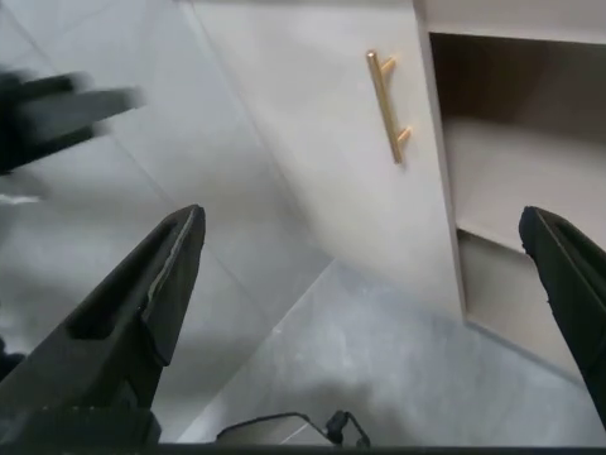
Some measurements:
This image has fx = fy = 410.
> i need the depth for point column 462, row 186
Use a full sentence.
Relative to the camera, point column 462, row 186 sits at a depth of 0.646 metres.
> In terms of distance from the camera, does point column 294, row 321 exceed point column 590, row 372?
yes
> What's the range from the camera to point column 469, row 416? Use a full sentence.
The distance between the camera and point column 469, row 416 comes out to 0.802 metres.
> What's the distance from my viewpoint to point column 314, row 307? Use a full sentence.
The range from the camera to point column 314, row 307 is 1.101 metres.
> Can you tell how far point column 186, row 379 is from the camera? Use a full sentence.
The camera is separated from point column 186, row 379 by 0.975 metres.
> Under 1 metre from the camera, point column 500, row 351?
yes
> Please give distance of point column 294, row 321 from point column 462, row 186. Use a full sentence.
The distance of point column 294, row 321 from point column 462, row 186 is about 0.619 metres.
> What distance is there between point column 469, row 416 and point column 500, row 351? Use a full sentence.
Point column 469, row 416 and point column 500, row 351 sit about 0.152 metres from each other.
